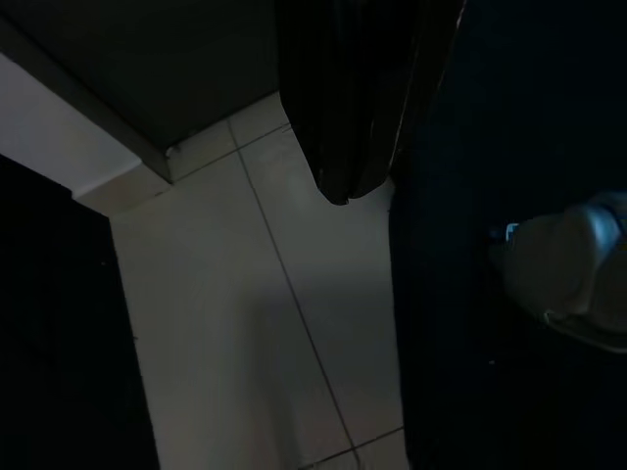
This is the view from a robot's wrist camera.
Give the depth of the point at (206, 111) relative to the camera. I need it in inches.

Depth: 32.9 inches.

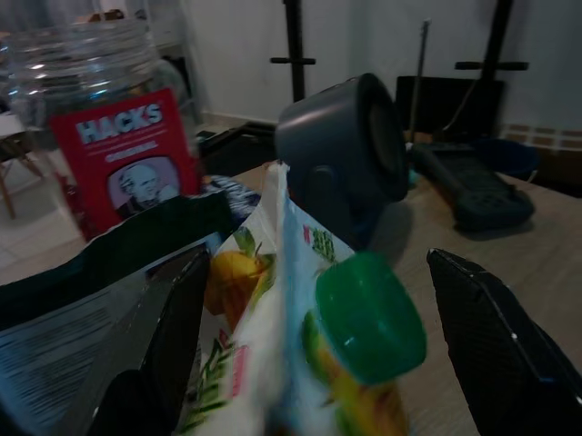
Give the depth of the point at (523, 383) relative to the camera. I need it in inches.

Depth: 2.5 inches.

